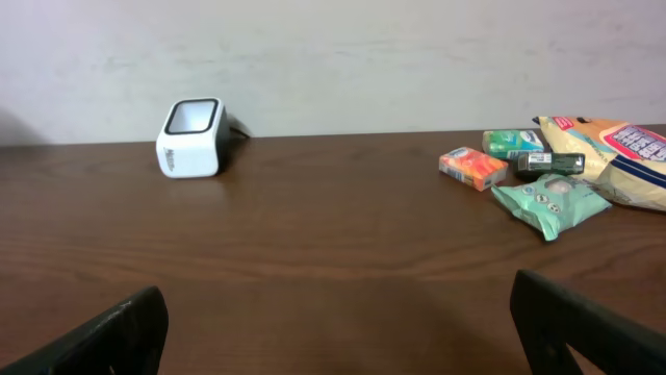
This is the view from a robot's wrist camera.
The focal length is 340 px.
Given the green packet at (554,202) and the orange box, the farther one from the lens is the orange box.
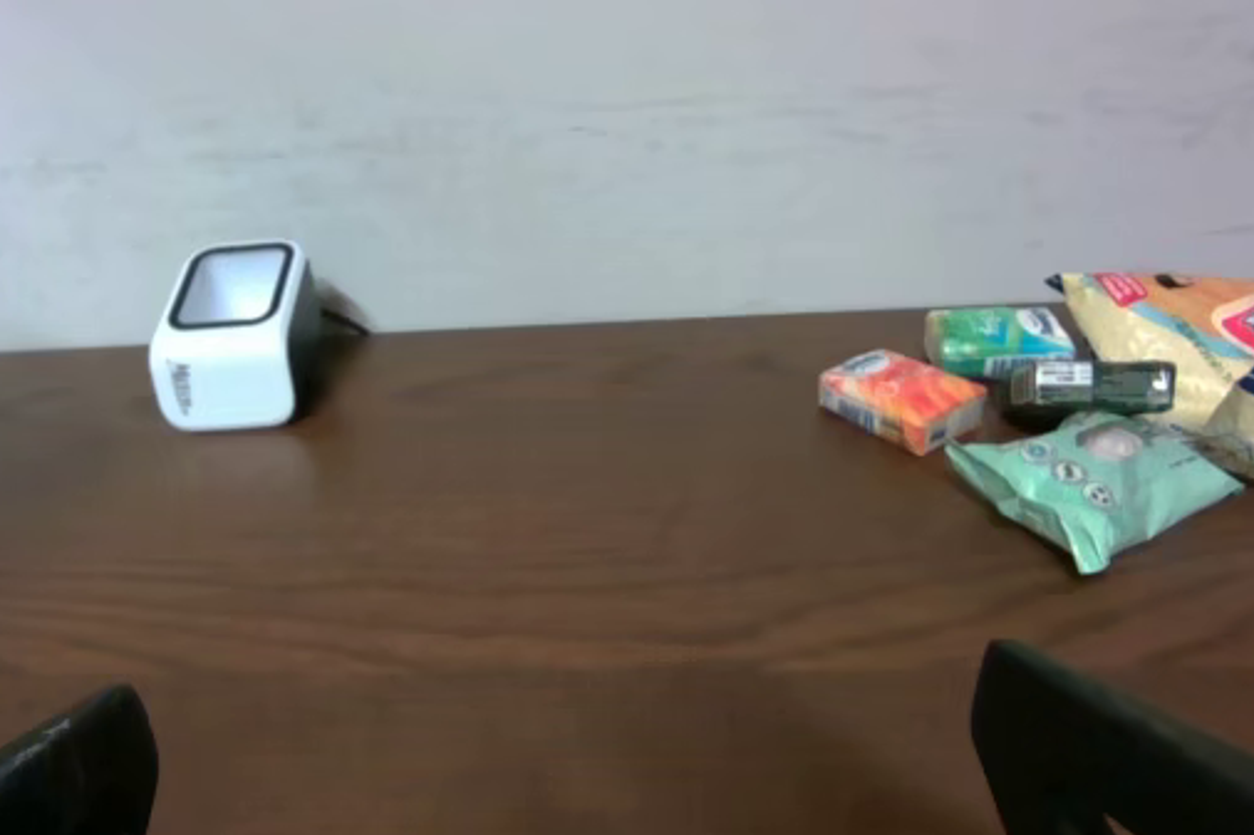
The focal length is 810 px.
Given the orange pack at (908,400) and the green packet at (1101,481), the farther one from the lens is the orange pack.
